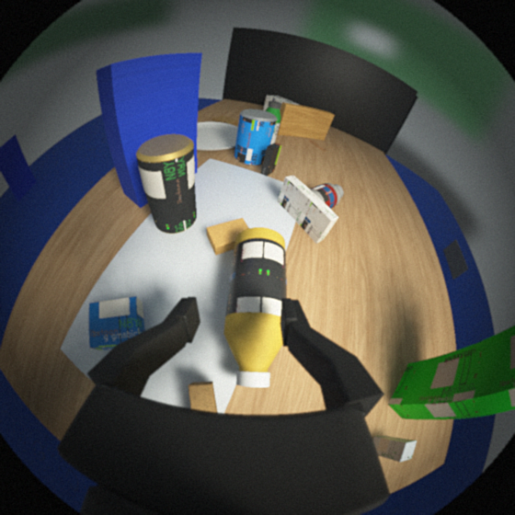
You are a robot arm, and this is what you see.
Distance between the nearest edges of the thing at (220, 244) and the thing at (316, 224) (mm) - 86 mm
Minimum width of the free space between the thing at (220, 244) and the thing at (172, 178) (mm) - 27 mm
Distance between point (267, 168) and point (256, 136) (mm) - 68 mm
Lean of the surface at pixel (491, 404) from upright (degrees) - 0°
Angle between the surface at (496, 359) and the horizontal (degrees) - 90°
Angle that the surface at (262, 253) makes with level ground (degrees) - 4°
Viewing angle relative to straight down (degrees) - 34°
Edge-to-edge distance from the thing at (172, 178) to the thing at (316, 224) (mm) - 138 mm
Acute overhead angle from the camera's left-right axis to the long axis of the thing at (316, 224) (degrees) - 55°
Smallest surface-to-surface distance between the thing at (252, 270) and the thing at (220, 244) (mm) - 7 mm
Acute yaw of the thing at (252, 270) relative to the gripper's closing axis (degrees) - 87°
